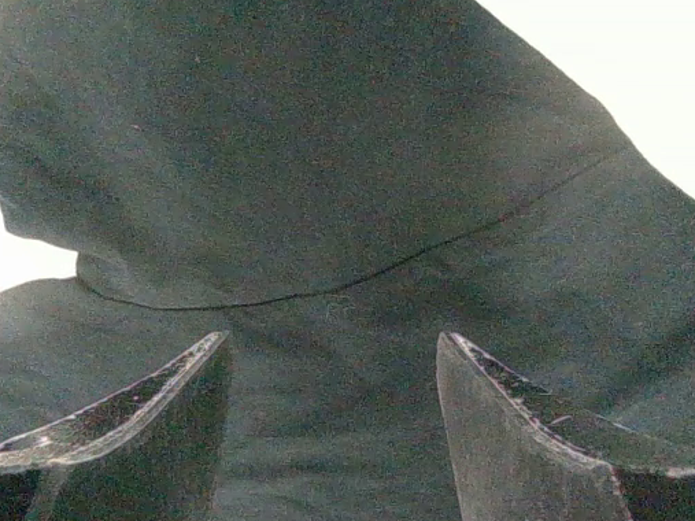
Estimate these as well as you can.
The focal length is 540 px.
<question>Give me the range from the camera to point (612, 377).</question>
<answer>18.6 centimetres</answer>
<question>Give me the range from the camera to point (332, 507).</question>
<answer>24.0 centimetres</answer>
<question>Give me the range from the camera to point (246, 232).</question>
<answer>21.5 centimetres</answer>
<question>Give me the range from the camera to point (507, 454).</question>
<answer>8.5 centimetres</answer>
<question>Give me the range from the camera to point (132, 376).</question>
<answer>25.4 centimetres</answer>
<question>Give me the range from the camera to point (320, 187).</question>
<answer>20.0 centimetres</answer>
